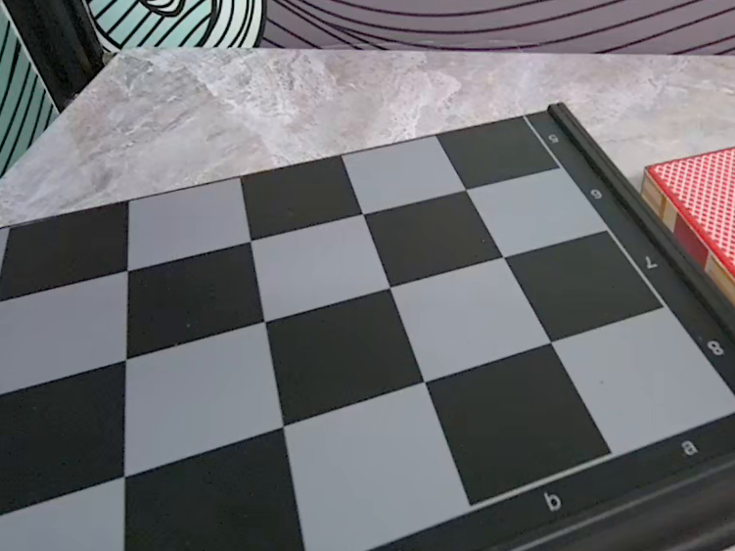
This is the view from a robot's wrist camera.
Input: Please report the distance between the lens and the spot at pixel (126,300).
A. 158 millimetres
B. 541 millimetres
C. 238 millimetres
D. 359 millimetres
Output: C. 238 millimetres
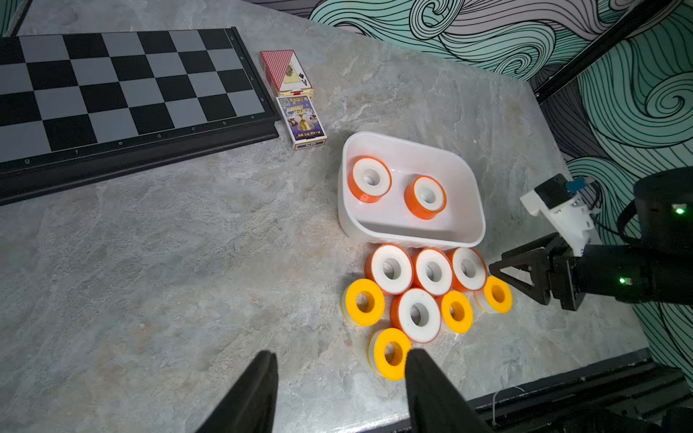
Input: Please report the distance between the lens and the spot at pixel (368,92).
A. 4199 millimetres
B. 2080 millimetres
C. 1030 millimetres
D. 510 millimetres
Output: D. 510 millimetres
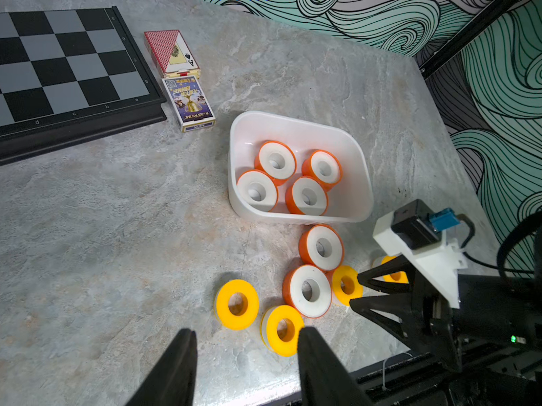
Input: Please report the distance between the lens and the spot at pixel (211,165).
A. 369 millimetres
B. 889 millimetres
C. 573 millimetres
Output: A. 369 millimetres
